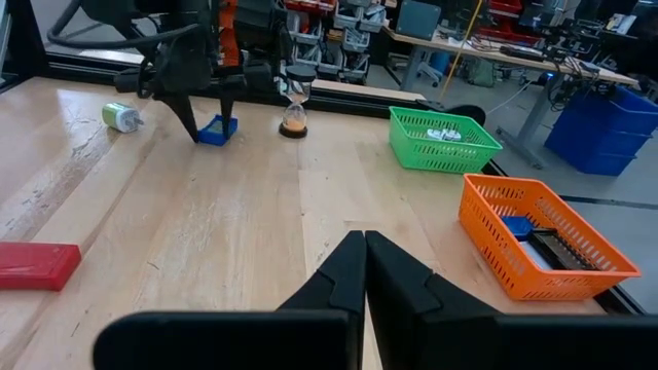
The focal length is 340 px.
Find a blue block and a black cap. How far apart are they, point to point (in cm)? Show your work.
Blue block: at (211, 134), depth ≈ 45.3 cm
Black cap: at (300, 73), depth ≈ 47.4 cm
Offset across the image ≈ 14.9 cm
Depth offset = 47.4 - 45.3 = 2.1 cm
Distance = √(offset across the image² + depth offset²) = √(14.9² + 2.1²) = 15.0 cm
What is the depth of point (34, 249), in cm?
25.6
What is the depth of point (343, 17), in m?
1.932
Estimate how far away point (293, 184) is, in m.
0.417
